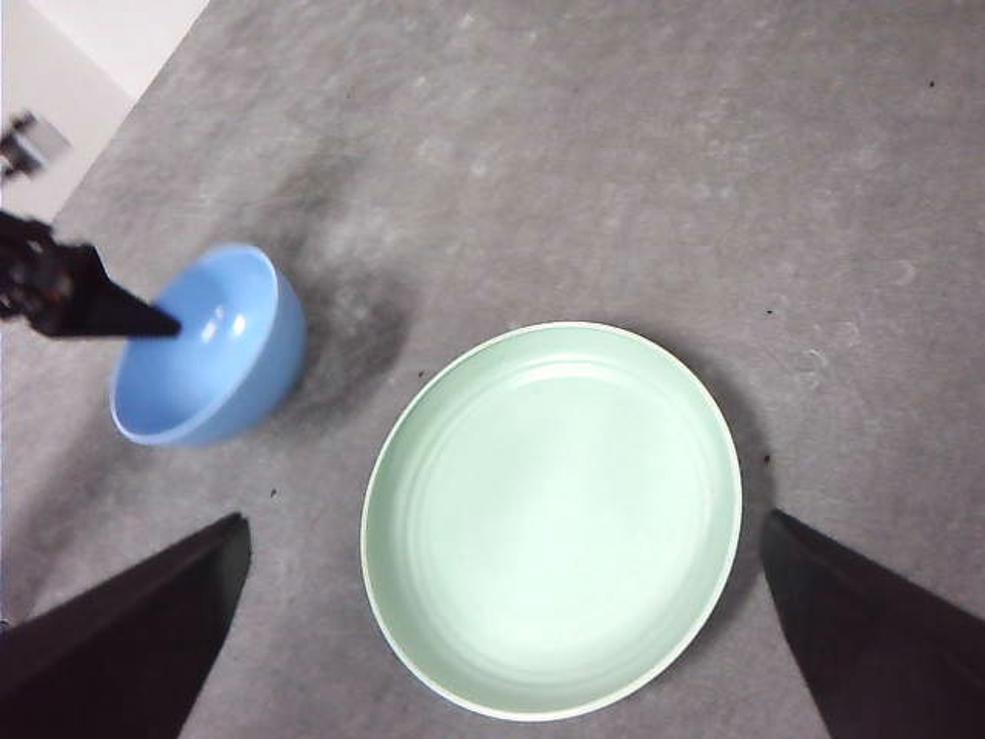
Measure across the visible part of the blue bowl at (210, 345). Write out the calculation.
Actual span ≈ 13.6 cm
Edges: (129, 438), (287, 280)
Span in pixels = √((287 − 129)² + (438 − 280)²) = 223 px
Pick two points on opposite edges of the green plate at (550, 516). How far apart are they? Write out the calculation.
Actual span ≈ 19.2 cm
Edges: (360, 521), (741, 521)
Span in pixels = 741 − 360 = 381 px
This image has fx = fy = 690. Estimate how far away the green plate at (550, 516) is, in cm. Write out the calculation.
Depth = focal length × actual span / span in pixels = 690 × 19.2 / 381 = 34.8 cm
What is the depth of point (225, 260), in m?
0.464
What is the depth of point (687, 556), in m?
0.322
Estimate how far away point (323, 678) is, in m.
0.375
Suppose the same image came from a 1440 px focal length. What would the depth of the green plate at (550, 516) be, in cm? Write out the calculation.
Depth = focal length × actual span / span in pixels = 1440 × 19.2 / 381 = 72.6 cm
